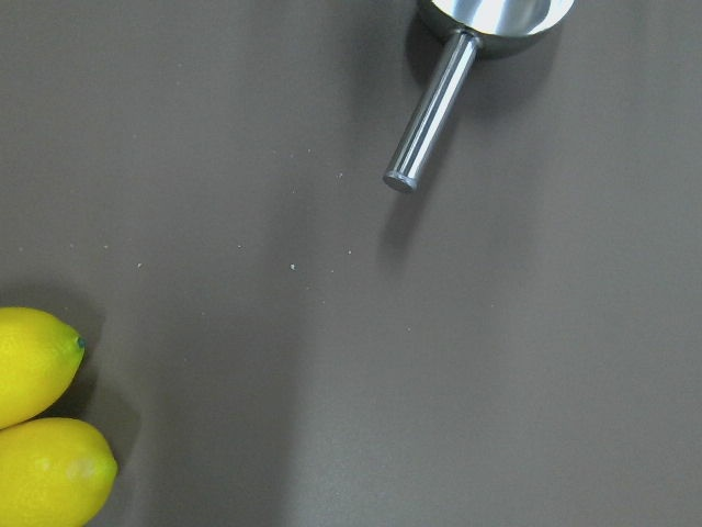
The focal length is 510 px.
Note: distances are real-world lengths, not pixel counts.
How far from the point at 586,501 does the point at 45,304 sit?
36.4 centimetres

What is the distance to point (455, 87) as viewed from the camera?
0.910 feet

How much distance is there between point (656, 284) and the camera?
1.049ft

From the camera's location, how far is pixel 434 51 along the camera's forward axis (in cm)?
32.7

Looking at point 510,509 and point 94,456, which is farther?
point 510,509

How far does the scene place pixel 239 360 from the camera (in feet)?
1.056

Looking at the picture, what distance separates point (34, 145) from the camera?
328mm

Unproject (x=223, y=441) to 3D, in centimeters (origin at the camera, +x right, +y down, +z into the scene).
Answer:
(-8.2, 11.4, 32.0)

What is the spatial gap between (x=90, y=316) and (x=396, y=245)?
20.1 cm

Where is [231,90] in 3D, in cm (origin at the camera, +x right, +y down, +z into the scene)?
(-7.8, -11.1, 32.8)

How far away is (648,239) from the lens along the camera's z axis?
32.1 centimetres

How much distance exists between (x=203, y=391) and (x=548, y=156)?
0.266m

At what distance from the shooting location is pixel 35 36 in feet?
1.086

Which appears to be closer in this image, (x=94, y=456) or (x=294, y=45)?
(x=94, y=456)

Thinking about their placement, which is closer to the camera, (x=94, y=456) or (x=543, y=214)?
(x=94, y=456)

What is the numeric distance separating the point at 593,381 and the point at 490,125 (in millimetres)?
174

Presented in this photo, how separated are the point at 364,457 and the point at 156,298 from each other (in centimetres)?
16.6

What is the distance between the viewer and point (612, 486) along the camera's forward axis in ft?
1.036

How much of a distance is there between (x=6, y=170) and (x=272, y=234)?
179mm

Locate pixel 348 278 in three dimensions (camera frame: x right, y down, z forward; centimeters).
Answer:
(-0.3, 1.0, 32.3)

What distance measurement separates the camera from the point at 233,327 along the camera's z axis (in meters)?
0.323
